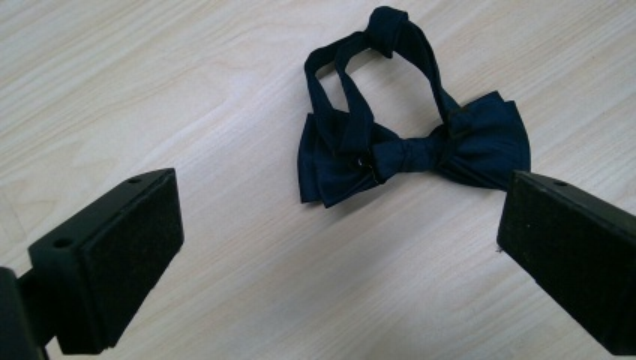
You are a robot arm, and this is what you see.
- Distance (the spot at pixel (290, 176), the spot at pixel (224, 294)) (mm): 71
- distance between the spot at pixel (549, 156) and the spot at pixel (411, 107) (mm): 76
- estimated 3D distance, the spot at pixel (621, 125) to the spot at pixel (345, 243) (mm): 158
